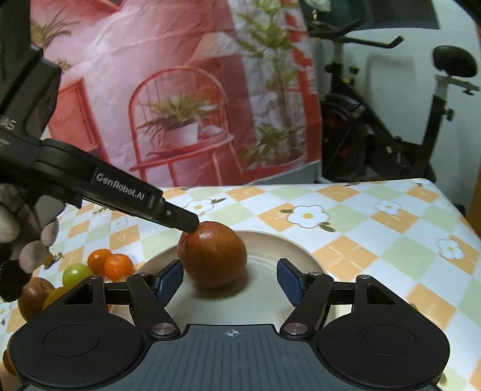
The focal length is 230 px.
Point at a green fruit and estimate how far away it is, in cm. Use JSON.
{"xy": [77, 272], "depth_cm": 20.8}
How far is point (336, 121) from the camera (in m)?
1.04
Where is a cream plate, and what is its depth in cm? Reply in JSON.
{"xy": [256, 299], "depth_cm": 18.8}
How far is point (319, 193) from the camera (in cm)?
33.4
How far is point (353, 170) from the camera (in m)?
1.09
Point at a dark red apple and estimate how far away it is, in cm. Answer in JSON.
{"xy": [212, 254], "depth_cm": 18.6}
